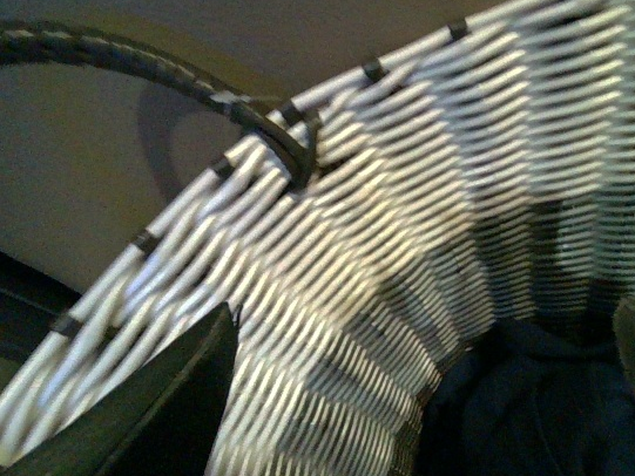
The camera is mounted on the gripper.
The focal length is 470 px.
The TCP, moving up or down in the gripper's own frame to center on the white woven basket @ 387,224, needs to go 2 in down.
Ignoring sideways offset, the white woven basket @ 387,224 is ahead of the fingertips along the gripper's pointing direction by 5 in.
